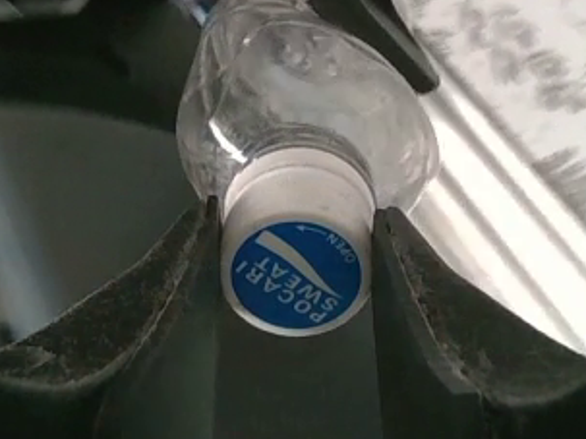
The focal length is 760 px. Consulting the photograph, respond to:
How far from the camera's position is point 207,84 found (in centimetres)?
18.6

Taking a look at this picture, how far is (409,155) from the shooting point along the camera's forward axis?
18.7 centimetres

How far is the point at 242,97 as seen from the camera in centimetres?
17.8

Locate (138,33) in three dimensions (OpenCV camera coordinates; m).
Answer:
(-0.045, -0.054, 0.216)

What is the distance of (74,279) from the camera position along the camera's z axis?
73.7 cm

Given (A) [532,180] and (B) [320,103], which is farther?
(A) [532,180]

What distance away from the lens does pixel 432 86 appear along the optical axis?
224 millimetres

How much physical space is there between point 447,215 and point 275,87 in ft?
1.062

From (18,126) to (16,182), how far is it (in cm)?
5.9

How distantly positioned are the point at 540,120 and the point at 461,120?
52mm

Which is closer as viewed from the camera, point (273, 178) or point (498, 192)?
point (273, 178)

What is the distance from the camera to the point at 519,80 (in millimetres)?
449

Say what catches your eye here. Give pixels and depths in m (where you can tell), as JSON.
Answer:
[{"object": "cap", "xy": [291, 273], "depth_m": 0.106}, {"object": "clear bottle", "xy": [302, 109]}]

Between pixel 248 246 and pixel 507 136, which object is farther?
pixel 507 136

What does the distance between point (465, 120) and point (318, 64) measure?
310mm

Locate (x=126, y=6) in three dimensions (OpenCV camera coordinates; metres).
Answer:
(-0.050, -0.064, 0.222)

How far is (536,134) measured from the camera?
0.443 metres

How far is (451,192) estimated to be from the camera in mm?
481
